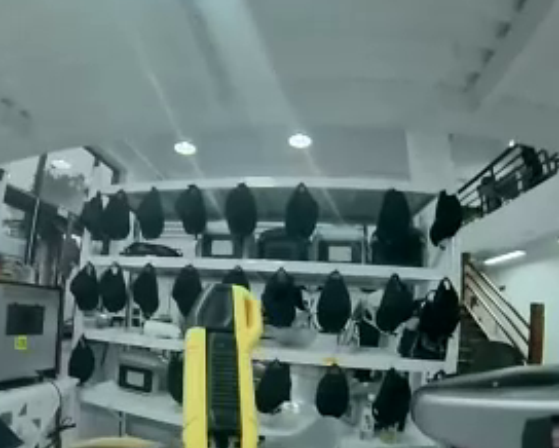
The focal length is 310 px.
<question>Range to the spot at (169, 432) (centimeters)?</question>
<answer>177 centimeters</answer>
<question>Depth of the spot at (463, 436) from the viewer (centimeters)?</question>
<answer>13 centimeters</answer>
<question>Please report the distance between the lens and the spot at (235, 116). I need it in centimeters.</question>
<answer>242 centimeters</answer>
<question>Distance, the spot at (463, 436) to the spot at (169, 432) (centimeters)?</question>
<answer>230 centimeters</answer>
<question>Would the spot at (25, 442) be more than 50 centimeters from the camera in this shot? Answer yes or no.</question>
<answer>yes</answer>
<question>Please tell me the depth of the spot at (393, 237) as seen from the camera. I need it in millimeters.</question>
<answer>1485 millimeters</answer>
